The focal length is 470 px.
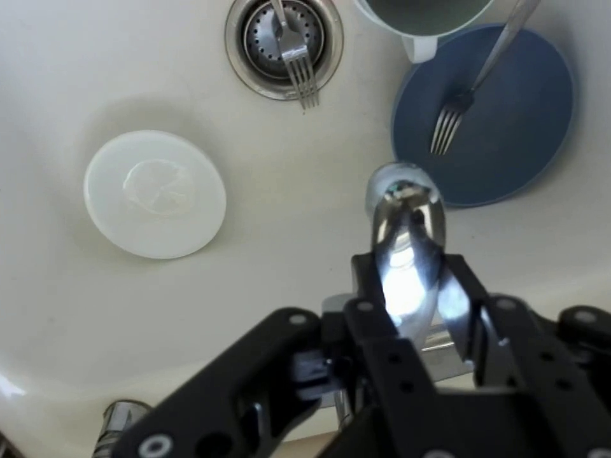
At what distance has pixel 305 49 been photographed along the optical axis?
454mm

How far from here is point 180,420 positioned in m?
0.09

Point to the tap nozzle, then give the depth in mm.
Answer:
(402, 238), 160 mm

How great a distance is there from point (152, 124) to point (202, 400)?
429mm

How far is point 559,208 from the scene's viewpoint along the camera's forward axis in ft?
1.42

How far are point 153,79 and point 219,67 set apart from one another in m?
0.06

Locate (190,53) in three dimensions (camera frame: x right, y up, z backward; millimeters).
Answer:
(-109, 167, -449)

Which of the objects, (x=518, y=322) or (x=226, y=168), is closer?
(x=518, y=322)

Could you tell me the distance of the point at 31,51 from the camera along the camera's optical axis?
0.43m

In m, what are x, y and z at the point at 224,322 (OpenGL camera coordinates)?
(-0.073, -0.085, -0.427)

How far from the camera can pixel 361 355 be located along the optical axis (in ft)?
0.32

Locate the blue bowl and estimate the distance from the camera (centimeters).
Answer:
[503,121], 44.6 centimeters

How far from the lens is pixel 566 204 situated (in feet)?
1.40

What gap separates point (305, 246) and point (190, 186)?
132mm

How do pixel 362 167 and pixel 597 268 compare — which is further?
pixel 362 167

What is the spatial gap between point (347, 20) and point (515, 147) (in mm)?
203

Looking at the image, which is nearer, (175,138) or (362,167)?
(175,138)

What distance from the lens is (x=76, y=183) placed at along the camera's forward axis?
18.81 inches

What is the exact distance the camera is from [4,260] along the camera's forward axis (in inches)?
15.84
